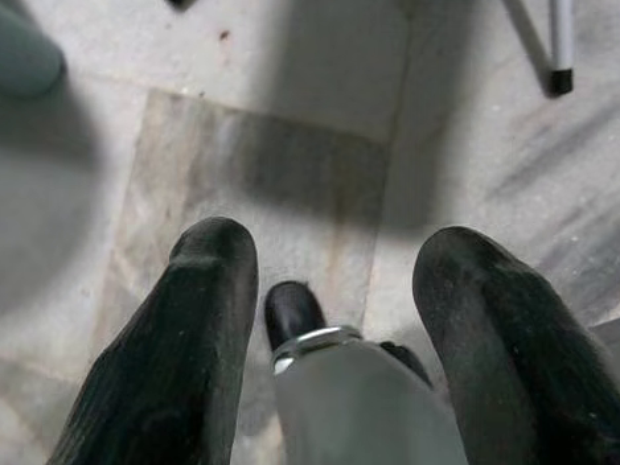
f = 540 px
> Estimate the camera's range to the marble floor at (269, 149).
A) 66.3 cm
B) 37.0 cm
A
> Quick check: how far is point (274, 449) from point (421, 126)?
A) 23.3 cm
B) 81.2 cm
C) 43.5 cm
C
> the depth at point (602, 276)?
A) 68.1 cm
B) 98.8 cm
C) 143.6 cm
D) 208.5 cm
A
> Checking: how far is the marble floor at (269, 149) from point (381, 188)?
A) 3.4 cm
B) 14.8 cm
C) 7.1 cm
B
> How far away does point (302, 163) sit from the point where this was shot?
A) 32.4 cm
B) 136.1 cm
C) 66.4 cm
C
> How far are point (565, 204) and point (233, 60) from each other?
A) 45.8 cm
B) 21.1 cm
A
> Checking: how far is point (381, 188) from my camera right now?
A) 310.5 cm
B) 66.7 cm
C) 144.0 cm
B
> So how far away from us is point (274, 449) in this picture?
A) 142.5 cm
B) 65.4 cm
C) 676.3 cm
D) 310.5 cm
B
